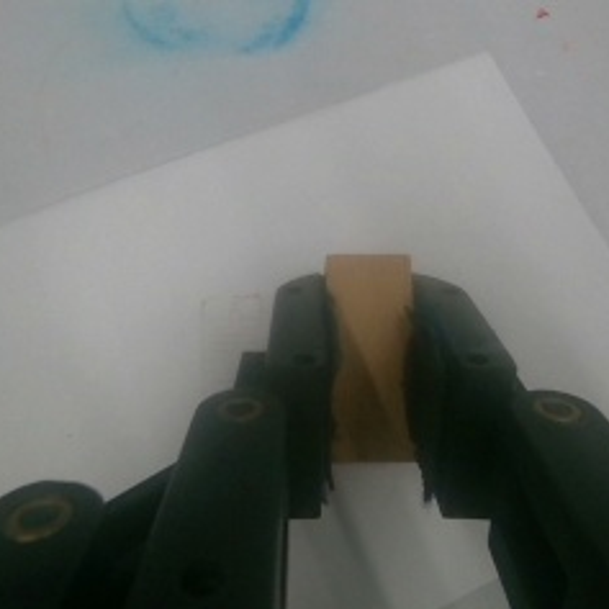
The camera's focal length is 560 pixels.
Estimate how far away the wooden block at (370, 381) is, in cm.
9.2
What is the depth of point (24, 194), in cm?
12.3
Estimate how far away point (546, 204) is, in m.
0.129
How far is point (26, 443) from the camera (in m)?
0.108
